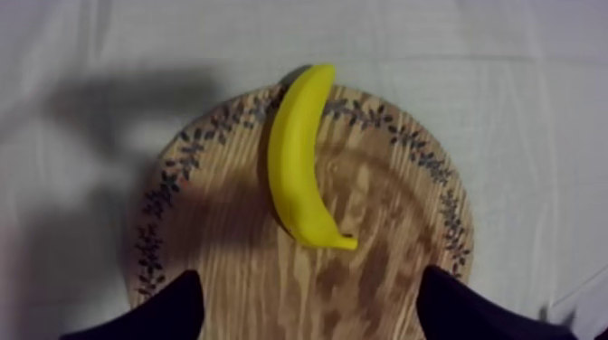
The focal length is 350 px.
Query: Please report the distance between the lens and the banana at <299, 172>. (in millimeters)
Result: 276mm.
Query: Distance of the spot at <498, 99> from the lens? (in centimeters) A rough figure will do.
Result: 36cm.
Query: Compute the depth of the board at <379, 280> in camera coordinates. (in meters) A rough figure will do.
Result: 0.33m.
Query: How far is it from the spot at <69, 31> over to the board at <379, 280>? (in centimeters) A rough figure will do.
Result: 40cm.
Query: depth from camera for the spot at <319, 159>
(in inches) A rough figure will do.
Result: 12in.
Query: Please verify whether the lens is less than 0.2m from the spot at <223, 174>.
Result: No.
